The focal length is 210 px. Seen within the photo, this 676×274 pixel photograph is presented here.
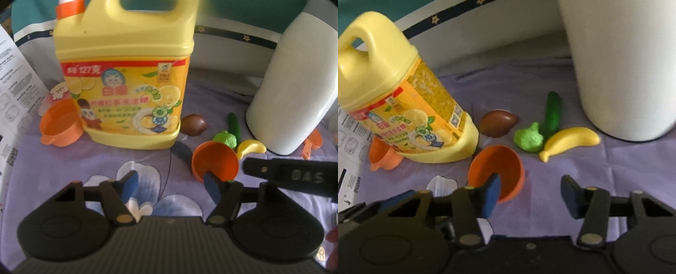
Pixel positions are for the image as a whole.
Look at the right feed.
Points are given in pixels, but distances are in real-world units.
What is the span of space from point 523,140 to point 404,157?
245 millimetres

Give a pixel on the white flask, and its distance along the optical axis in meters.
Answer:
(634,40), 0.120 meters

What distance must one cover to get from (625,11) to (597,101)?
11.1 centimetres

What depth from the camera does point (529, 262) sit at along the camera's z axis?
1.89 inches

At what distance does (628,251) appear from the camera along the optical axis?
0.044 m

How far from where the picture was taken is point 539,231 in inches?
7.95

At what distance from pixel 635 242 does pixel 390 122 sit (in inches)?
9.87

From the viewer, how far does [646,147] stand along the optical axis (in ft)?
0.640

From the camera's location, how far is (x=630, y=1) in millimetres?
96

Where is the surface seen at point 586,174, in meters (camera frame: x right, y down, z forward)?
(0.086, 0.042, 0.211)

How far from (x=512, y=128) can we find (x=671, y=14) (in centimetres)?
23.7

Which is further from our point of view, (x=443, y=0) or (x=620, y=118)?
(x=443, y=0)

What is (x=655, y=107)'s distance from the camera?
163 millimetres

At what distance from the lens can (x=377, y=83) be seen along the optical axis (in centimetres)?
16.7

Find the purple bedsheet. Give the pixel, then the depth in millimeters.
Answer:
[647, 181], 177 millimeters

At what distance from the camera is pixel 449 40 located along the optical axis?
0.321 metres

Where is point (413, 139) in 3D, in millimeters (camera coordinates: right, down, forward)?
(-121, 5, 247)

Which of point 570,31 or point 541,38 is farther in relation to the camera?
point 541,38

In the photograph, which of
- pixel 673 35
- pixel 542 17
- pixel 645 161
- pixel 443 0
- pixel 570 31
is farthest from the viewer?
pixel 443 0
